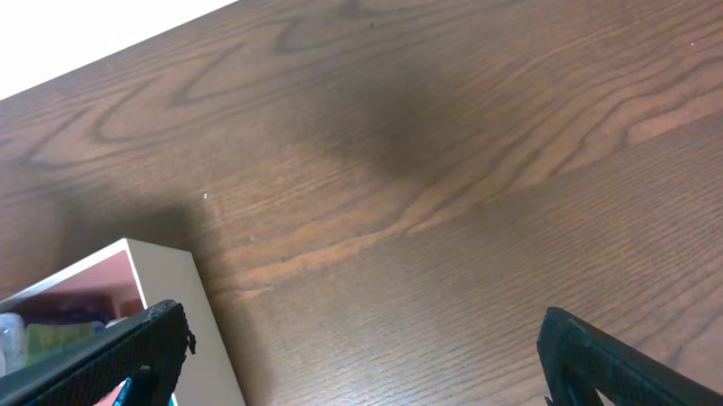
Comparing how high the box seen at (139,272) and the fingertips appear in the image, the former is higher.
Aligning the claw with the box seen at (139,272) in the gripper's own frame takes 0.169 m to the left and 0.094 m down.
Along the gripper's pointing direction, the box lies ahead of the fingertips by 0.158 m.
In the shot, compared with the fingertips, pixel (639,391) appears lower.
